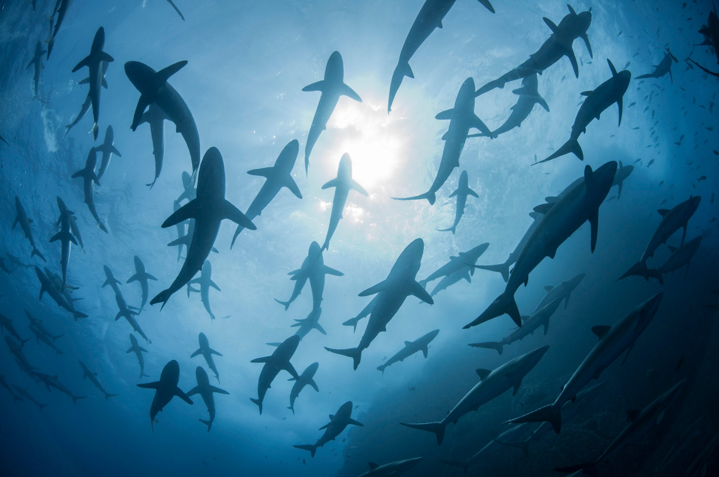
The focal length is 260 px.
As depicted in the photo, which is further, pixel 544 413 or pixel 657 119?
pixel 657 119

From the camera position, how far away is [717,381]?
390 inches

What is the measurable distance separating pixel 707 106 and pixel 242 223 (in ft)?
95.4

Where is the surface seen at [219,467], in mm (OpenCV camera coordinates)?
(-32473, 53082, 59688)

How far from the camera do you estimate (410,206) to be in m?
19.4

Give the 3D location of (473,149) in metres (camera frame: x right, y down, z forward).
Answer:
(7.61, -5.98, 17.28)

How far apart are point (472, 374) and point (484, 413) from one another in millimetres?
3856

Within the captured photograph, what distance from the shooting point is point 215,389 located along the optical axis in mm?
10719

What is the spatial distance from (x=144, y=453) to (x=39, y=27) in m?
92.4

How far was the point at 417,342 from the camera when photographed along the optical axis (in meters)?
11.8

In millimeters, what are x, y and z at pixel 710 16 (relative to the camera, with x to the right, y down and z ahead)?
(6198, -3918, 4551)

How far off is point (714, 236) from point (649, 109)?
1148 centimetres

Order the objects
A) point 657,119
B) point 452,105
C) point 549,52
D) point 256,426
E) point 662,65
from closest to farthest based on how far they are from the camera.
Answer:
point 549,52 → point 662,65 → point 452,105 → point 657,119 → point 256,426

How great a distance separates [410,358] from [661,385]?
24.1 m

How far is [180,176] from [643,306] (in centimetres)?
2016

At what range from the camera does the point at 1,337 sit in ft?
93.4

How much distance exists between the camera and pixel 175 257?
69.5 ft

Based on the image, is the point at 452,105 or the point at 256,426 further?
the point at 256,426

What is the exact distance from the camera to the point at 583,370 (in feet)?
14.9

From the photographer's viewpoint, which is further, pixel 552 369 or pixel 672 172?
pixel 672 172

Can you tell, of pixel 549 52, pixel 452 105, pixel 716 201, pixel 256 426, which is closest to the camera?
pixel 549 52

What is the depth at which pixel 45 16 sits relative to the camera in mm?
11641

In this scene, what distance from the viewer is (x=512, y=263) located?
738 cm
